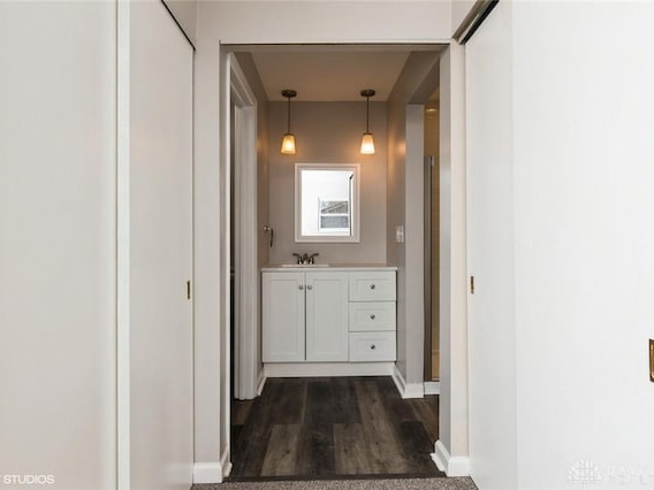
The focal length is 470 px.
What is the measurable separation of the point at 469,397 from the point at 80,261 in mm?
1830

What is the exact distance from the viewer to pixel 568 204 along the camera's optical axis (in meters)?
1.32

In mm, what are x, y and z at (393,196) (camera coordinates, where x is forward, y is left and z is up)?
(4070, -576, 426)

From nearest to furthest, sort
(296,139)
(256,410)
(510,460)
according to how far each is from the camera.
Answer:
(510,460) → (256,410) → (296,139)

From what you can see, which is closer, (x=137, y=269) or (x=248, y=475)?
(x=137, y=269)

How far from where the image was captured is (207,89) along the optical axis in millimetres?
2271

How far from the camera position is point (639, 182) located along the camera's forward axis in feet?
3.35

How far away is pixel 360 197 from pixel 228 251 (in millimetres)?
2361

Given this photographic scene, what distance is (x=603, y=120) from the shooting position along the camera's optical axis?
1.15m

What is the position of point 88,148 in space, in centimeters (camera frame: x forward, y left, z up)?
(131, 67, 27)

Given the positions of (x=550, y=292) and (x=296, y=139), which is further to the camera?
(x=296, y=139)

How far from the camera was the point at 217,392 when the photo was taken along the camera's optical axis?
2.28m

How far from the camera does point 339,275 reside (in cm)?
397

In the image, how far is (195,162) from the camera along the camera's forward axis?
89.1 inches

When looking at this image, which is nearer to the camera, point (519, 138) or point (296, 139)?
point (519, 138)

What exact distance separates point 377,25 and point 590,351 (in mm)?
1788

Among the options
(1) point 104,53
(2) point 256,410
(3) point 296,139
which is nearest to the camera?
(1) point 104,53

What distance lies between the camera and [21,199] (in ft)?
3.36

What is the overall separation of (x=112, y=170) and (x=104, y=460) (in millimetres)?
882

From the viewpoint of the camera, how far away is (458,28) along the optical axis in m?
2.19

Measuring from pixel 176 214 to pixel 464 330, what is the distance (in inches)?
57.9

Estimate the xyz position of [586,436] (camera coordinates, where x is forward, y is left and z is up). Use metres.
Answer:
(1.23, -0.68, -0.50)

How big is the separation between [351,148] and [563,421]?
11.6ft
